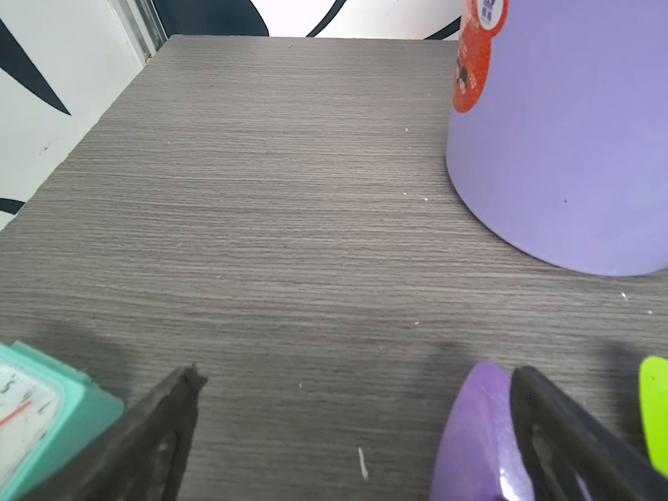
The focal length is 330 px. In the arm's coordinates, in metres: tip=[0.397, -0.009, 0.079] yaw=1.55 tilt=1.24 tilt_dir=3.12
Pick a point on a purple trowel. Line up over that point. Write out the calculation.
Purple trowel: at (480, 475)
Spot straight below the gripper: (349, 433)
Gap right in the image ~ 0.042 m
Gap up in the image ~ -0.015 m
Image right, in the arm's axes = (cos(yaw), sin(yaw)) = (cos(1.55), sin(1.55)) = (0.021, 1.000)
Image up, in the arm's axes = (-sin(yaw), cos(yaw)) = (-1.000, 0.021)
Move = gap right * image right + gap up * image up = 0.042 * (0.021, 1.000) + (-0.015) * (-1.000, 0.021) = (0.016, 0.042) m
Goal = tip + move = (0.397, -0.009) + (0.016, 0.042) = (0.413, 0.033) m
Length of the move = sqrt(0.016**2 + 0.042**2) = 0.045 m
Lined up before the move (within 0.02 m)? 0.045 >= 0.02, so no
